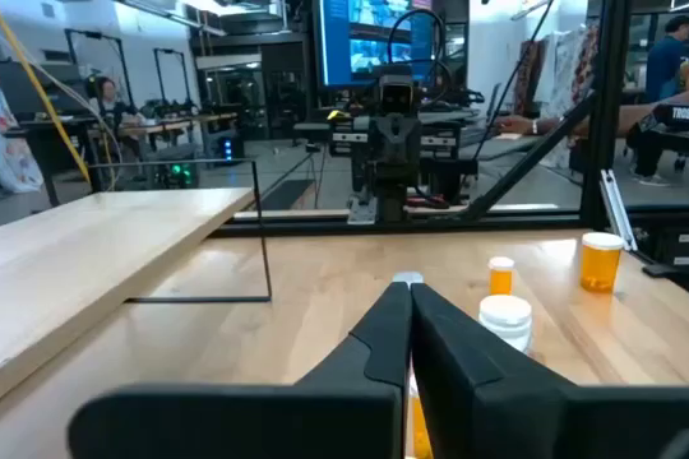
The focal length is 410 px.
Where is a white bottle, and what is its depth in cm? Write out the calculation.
Position in the image: (507, 318)
Edge pixels: (483, 298), (531, 332)
Apparent size = √((531 - 483)² + (332 - 298)²) = 59 px
Real size ≈ 4.3 cm
Depth = focal length × real size / apparent size = 410 × 4.3 / 59 = 29.9 cm
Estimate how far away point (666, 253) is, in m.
0.73
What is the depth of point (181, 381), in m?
0.38
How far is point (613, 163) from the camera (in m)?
0.71
